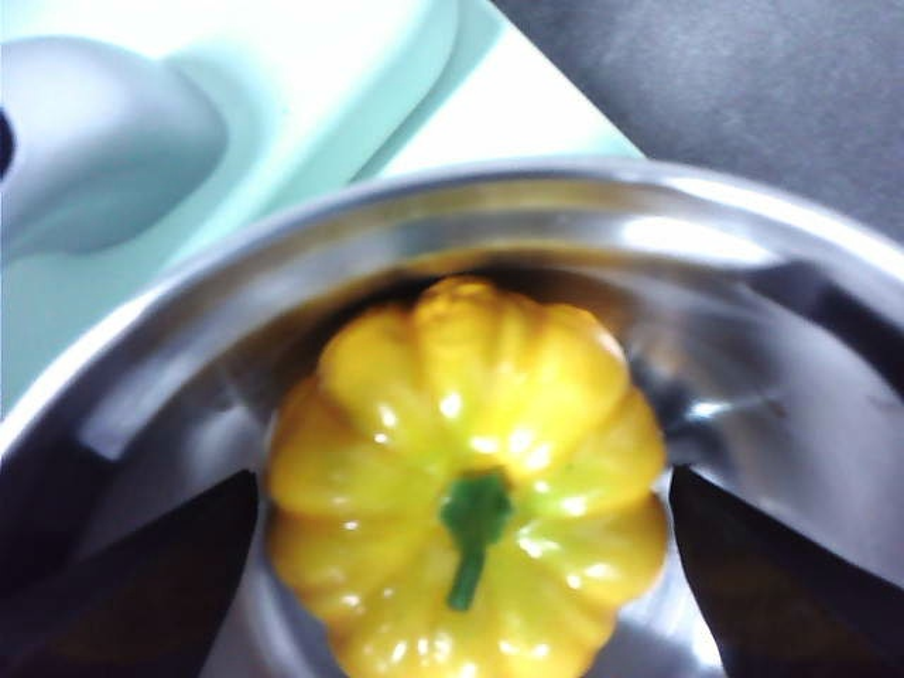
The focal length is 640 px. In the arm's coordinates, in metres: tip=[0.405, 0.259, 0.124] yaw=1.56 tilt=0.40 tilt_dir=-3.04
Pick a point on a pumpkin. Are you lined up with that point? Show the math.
Pumpkin: pixel (473, 552)
Where the gripper would land: (468, 489)
Offset right in the image ≈ 0.001 m
Offset up in the image ≈ -0.005 m
Image right, in the arm's axes = (cos(yaw), sin(yaw)) = (cos(1.56), sin(1.56)) = (0.011, 1.000)
Image up, in the arm's axes = (-sin(yaw), cos(yaw)) = (-1.000, 0.011)
Move = offset right × image right + offset up × image up = 0.001 × (0.011, 1.000) + (-0.005) × (-1.000, 0.011) = (0.005, 0.001) m
Target = tip + move = (0.405, 0.259) + (0.005, 0.001) = (0.410, 0.260) m
Distance to move = √(0.005² + 0.001²) = 0.005 m
Lined up (within 0.02 m)? 0.005 < 0.02, so yes
